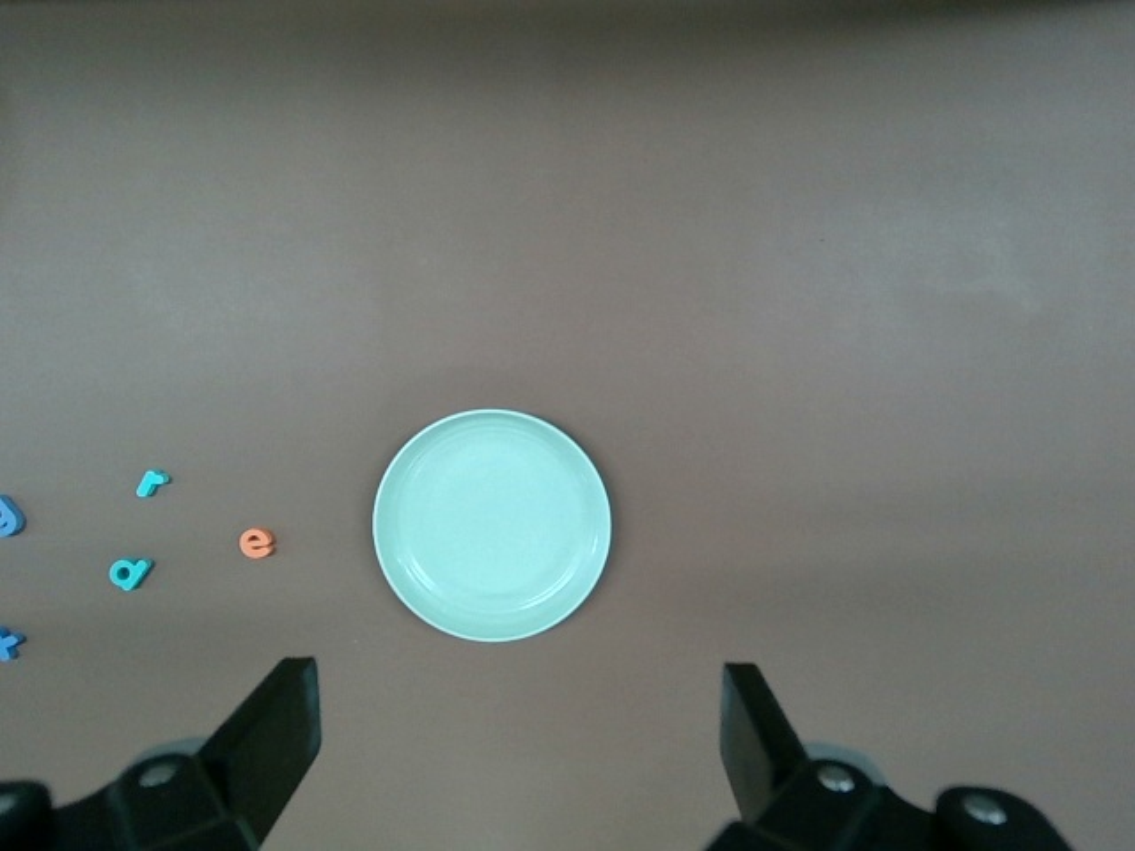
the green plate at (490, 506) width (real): 19.7 cm
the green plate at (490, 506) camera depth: 59.3 cm
